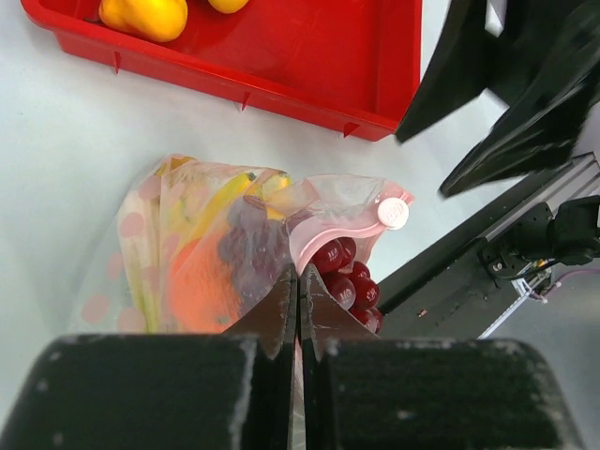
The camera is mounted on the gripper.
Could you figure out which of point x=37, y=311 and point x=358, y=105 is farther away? Point x=358, y=105.
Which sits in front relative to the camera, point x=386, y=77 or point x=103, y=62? Point x=103, y=62.
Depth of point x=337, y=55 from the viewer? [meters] Approximately 0.534 m.
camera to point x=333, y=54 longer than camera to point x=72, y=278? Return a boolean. True
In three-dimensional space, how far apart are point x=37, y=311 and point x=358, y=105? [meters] Approximately 0.464 m.
